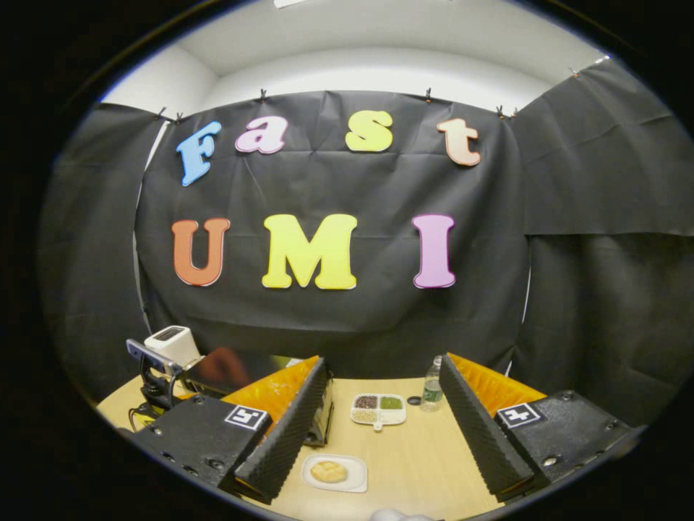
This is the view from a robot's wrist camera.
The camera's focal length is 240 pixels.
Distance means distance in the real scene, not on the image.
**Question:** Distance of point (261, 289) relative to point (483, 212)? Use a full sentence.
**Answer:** Point (483, 212) and point (261, 289) sit about 92.0 cm from each other.

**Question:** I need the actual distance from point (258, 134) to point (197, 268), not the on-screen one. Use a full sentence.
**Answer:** A string stretched from point (258, 134) to point (197, 268) would measure 67.6 cm.

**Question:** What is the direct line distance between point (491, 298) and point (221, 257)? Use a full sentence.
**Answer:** As the crow flies, point (491, 298) to point (221, 257) is 106.4 cm.

